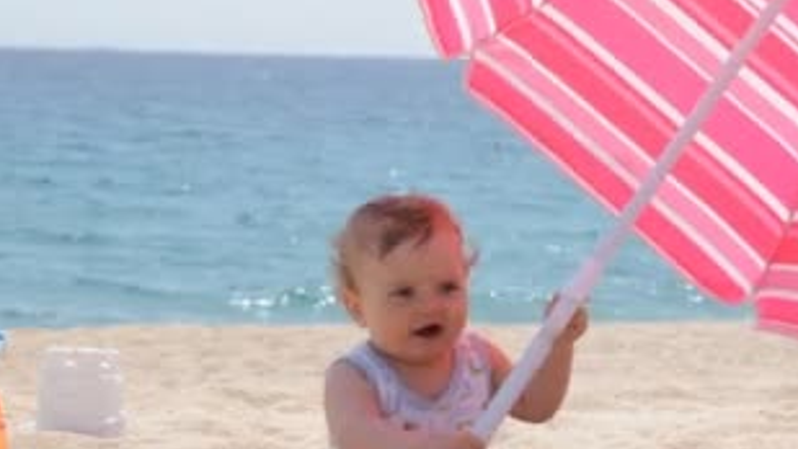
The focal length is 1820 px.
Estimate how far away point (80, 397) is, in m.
5.242
